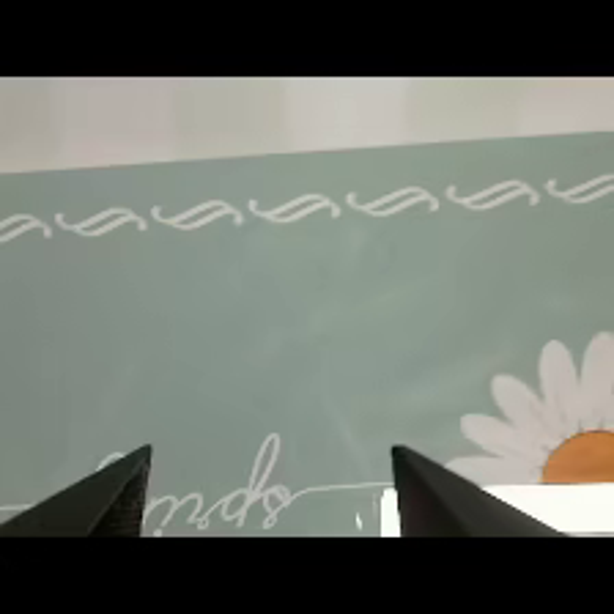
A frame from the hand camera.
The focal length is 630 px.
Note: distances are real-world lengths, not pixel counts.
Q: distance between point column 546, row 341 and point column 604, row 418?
approximately 4.5 cm
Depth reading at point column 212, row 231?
approximately 24.7 cm
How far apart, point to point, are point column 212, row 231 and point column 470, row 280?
approximately 10.5 cm
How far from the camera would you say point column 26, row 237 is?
approximately 24.8 cm
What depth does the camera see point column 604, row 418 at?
approximately 27.0 cm
